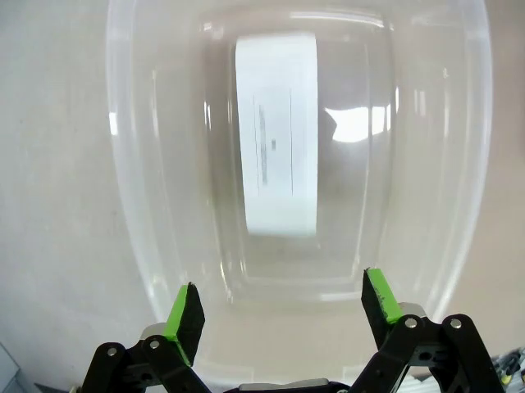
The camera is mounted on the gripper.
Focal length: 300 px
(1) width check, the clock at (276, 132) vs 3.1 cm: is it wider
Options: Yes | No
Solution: Yes
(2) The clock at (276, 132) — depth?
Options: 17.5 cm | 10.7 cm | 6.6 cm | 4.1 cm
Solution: 17.5 cm
